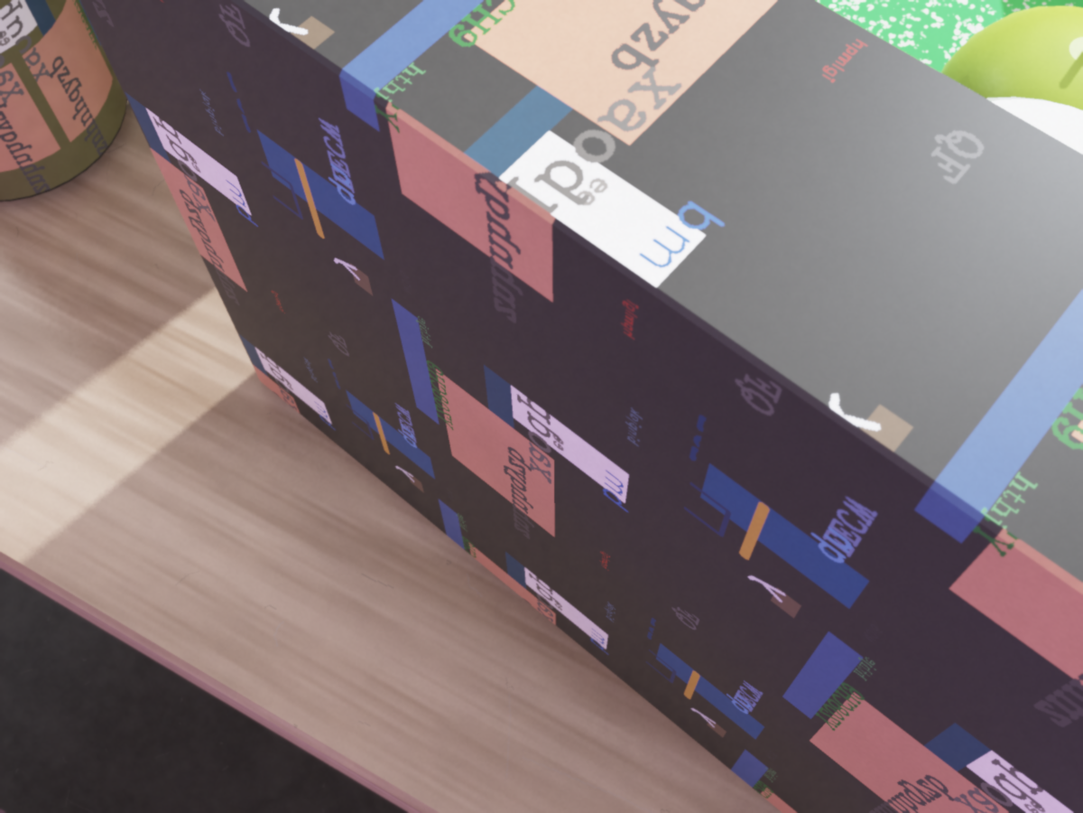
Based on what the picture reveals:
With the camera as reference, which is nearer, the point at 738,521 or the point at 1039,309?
the point at 1039,309

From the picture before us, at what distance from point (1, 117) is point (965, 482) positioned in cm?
31.7

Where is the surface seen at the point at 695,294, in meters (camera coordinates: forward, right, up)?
(0.156, 0.020, 0.015)

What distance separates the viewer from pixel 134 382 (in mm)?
366

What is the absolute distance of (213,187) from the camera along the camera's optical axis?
25.6 centimetres

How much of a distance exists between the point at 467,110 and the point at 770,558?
0.084 meters

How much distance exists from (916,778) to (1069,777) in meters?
0.048

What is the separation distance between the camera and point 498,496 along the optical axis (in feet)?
0.907

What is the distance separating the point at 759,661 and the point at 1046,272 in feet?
0.343

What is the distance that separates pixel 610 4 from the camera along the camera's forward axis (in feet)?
0.587

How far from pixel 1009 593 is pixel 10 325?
32.1 cm

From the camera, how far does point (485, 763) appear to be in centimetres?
31.5

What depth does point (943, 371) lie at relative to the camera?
0.151 metres

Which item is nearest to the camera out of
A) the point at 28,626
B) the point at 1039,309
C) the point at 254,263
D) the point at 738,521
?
the point at 1039,309

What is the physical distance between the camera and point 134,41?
0.224 m

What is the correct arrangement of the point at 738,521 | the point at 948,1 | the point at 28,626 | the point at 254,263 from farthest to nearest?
the point at 28,626 > the point at 948,1 > the point at 254,263 > the point at 738,521

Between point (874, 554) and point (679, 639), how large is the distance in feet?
0.323

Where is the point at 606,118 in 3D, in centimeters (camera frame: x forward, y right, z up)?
(16.9, 0.9, 4.0)

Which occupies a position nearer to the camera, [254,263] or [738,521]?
[738,521]

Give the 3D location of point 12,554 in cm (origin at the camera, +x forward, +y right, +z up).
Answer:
(34.2, -15.0, -4.2)

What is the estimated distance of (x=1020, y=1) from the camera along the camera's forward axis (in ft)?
1.409

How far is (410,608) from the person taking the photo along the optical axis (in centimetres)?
33.3
